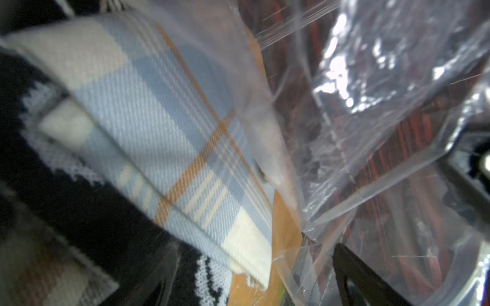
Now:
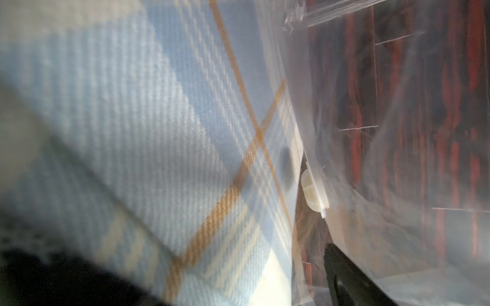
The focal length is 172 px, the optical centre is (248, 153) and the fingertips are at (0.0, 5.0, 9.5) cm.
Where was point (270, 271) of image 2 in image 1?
[242, 222]
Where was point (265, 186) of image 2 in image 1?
[231, 162]
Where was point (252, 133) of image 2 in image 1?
[215, 125]
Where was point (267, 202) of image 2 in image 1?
[235, 173]
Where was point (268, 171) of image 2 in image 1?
[235, 153]
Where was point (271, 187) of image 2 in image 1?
[239, 165]
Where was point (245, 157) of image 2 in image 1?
[209, 140]
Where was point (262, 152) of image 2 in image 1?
[227, 139]
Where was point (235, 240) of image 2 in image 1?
[206, 193]
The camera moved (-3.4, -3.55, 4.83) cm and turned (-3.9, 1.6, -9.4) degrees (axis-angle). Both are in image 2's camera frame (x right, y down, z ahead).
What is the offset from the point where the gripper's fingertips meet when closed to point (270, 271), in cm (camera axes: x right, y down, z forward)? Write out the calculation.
In image 1: (242, 222)
Lens distortion: small
Corrected for the turn = (242, 222) rotated by (3.9, -1.6, 9.4) degrees = (227, 207)
Shift in y = 207 − 271 = -64 px
Pixels from centre = 207 − 153 = 54 px
Depth = (focal length × move down − pixels from centre × move ahead) / shift = (172 × (-3.55) − 54 × 4.83) / (-64) = (-610.6 − 260.82) / (-64) = -871.42 / (-64) = 13.6 cm
Right of the camera ≈ 1.7 cm
Down from the camera ≈ 8.8 cm
Offset = (right, down, depth) − fingertips = (1.7, 8.8, 13.6) − (0.0, 5.0, 9.5) = (1.7, 3.8, 4.1) cm
Is that point where the fingertips would close? no
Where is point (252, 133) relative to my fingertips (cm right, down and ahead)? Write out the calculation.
In image 1: (215, 125)
Lens distortion: small
Corrected for the turn = (215, 125) rotated by (3.9, -1.6, 9.4) degrees = (216, 107)
Shift in x = 216 − 252 = -36 px
Pixels from centre = 216 − 248 = -32 px
Depth = (focal length × move right − pixels from centre × move ahead) / shift = (172 × (-3.4) − (-32) × 4.83) / (-36) = (-584.8 − (-154.56)) / (-36) = -430.24 / (-36) = 12.0 cm
Right of the camera = (x − centre x) × depth / focal length = (252 − 248) × 12.0 / 172 = 0.3 cm
Down from the camera = (y − centre y) × depth / focal length = (133 − 153) × 12.0 / 172 = -1.4 cm
Offset = (right, down, depth) − fingertips = (0.3, -1.4, 12.0) − (0.0, 5.0, 9.5) = (0.3, -6.4, 2.5) cm
Is that point where the fingertips would close? no
